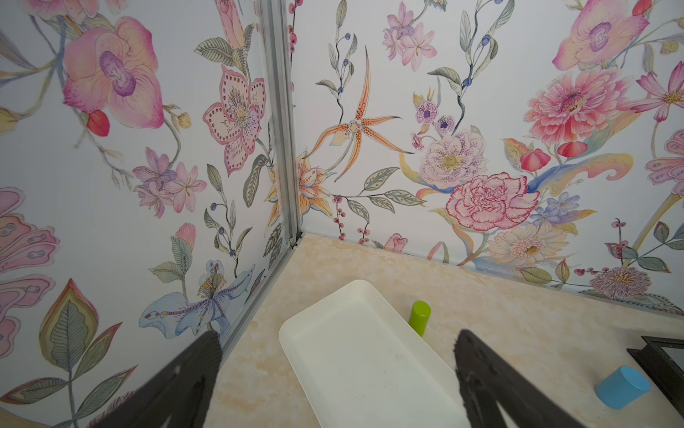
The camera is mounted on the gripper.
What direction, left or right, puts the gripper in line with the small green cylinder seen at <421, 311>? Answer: right
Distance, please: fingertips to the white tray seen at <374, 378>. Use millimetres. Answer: 337 millimetres
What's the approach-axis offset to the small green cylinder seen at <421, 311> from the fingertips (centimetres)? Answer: 22.0 centimetres
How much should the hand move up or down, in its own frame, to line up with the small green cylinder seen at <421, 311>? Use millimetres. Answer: 233 millimetres down
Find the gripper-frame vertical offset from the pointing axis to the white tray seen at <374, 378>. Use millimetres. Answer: 294 millimetres down
